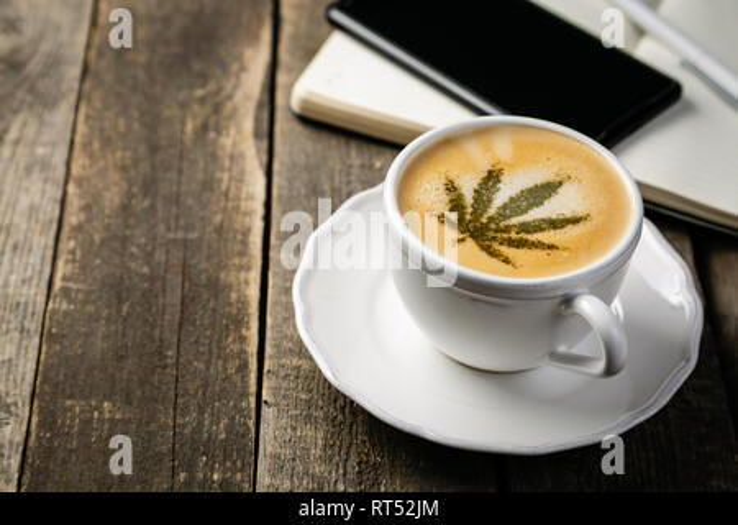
Operator: Camera distance of the white coffee cup in centimetres? Number only.
Robot: 43.0
Operator: Could you estimate how far point (72,114) is from the camera in centimetres? Number only.
Robot: 60.9
Operator: what depth is the coffee foam at
Measure in centimetres. Number only.
Robot: 47.8
Operator: What's the distance between the coffee cup handle @ (602,332) and the green leaf latte art @ (502,215) in centimetres? Number only.
Robot: 6.6
Operator: How far off is the cup rim from whoever took this picture in centimetres? Number only.
Robot: 42.4
